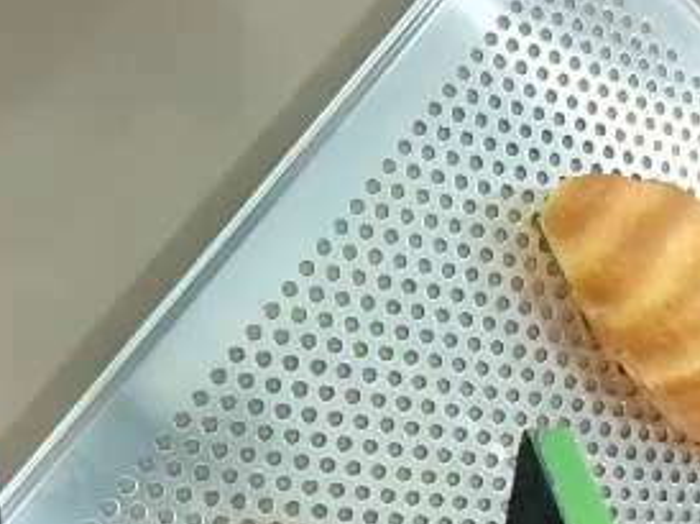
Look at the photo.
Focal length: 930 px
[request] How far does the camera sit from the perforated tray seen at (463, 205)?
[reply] About 28.9 cm.
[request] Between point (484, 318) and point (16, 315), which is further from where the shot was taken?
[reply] Point (484, 318) is further away.
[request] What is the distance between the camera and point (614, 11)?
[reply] Close to 31.2 cm.
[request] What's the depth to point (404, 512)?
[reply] It's about 27.8 cm away.
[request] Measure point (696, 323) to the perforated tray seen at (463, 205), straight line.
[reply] Roughly 8.1 cm in a straight line.
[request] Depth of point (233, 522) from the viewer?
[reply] Approximately 26.2 cm.
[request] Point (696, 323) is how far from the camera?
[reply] 26.5 cm from the camera.
